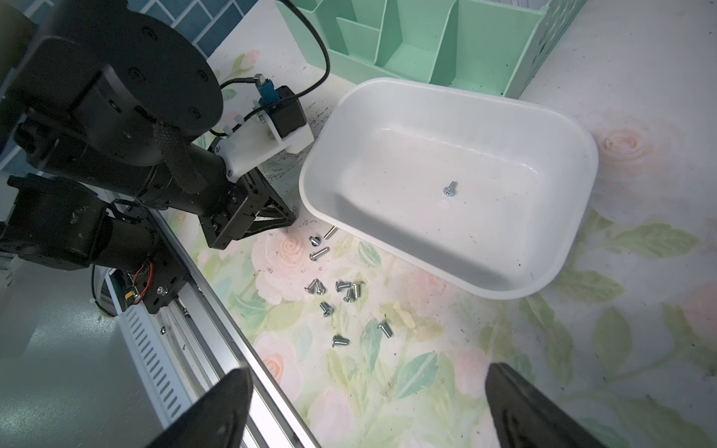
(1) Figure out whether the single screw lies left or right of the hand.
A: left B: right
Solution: B
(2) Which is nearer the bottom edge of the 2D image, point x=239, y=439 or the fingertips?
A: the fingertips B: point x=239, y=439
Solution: B
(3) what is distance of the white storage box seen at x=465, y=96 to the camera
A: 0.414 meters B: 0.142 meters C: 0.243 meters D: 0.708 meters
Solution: C
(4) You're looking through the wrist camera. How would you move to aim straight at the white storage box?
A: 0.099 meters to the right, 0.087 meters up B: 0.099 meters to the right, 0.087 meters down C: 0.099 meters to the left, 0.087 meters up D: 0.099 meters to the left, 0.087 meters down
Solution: A
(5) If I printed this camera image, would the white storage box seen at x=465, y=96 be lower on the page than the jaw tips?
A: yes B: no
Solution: B
